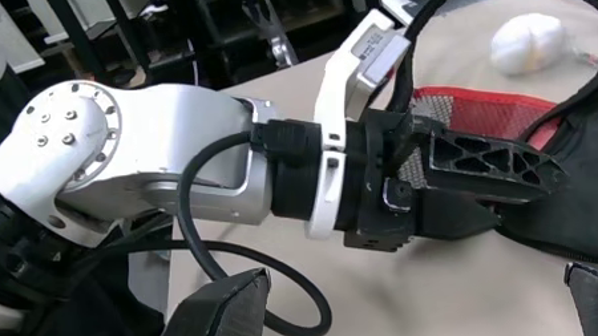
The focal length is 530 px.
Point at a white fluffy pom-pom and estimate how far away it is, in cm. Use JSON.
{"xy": [528, 44], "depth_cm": 41.8}
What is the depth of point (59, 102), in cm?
23.2
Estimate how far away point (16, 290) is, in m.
0.249
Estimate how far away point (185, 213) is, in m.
0.212
